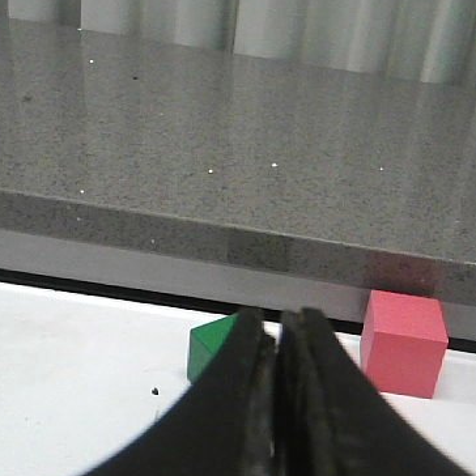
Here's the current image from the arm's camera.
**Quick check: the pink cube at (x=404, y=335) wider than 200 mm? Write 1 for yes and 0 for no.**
0

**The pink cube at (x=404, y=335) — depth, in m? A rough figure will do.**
approx. 0.51 m

